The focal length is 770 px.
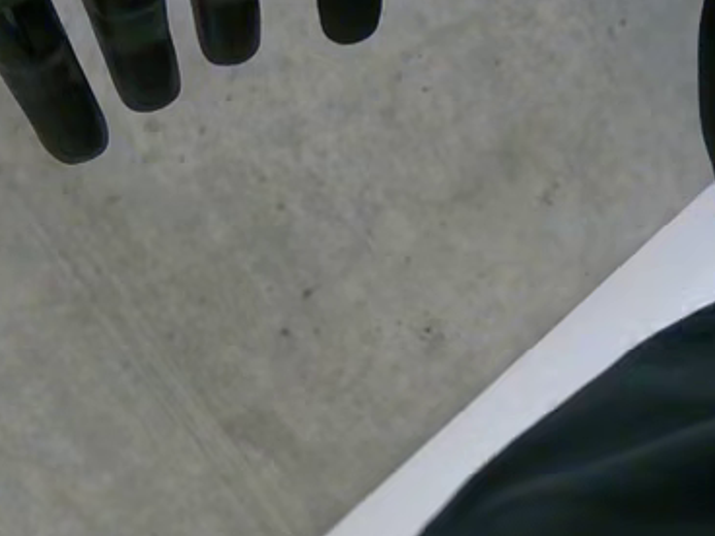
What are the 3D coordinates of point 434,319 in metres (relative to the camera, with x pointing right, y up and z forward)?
(0.070, -0.048, 0.693)

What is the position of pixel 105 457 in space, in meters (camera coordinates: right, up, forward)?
(-0.186, -0.140, 0.558)

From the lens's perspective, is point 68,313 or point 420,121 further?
point 420,121

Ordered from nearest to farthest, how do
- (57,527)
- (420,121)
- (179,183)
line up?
1. (57,527)
2. (179,183)
3. (420,121)

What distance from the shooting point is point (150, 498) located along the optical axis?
56.3 cm

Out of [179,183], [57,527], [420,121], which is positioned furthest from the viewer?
[420,121]

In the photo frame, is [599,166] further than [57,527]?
Yes

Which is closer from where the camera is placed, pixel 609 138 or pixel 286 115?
pixel 286 115

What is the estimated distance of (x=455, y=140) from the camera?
74.7cm

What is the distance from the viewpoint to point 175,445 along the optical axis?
58.0cm

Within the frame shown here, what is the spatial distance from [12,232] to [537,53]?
0.543 m

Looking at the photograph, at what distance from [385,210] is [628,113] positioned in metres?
0.332

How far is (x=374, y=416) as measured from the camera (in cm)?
64.8

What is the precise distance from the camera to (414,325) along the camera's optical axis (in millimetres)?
684

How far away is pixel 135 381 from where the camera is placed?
580 mm

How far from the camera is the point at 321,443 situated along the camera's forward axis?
0.625 meters

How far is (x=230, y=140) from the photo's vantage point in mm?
656

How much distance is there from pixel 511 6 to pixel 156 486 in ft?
1.944

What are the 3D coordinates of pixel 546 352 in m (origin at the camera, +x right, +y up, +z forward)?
(0.169, -0.076, 0.673)

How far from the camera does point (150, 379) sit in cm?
58.4

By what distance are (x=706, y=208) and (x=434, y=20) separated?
0.337 meters

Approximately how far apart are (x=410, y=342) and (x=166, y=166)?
25.6cm

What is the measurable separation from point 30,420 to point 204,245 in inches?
7.40
